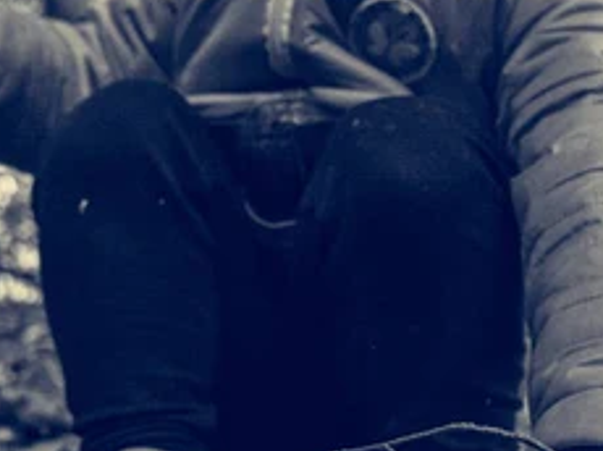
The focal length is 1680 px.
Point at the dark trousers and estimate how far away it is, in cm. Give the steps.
Pixel: (281, 287)
Edges: (40, 245), (517, 323)
Span in pixels = √((517 − 40)² + (323 − 245)²) = 483 px
Actual span ≈ 22.8 cm
Distance from the camera = focal length × actual span / span in pixels = 1680 × 22.8 / 483 = 79.3 cm
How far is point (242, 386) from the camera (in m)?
0.882
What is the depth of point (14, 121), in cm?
87.5
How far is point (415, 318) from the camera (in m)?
0.778
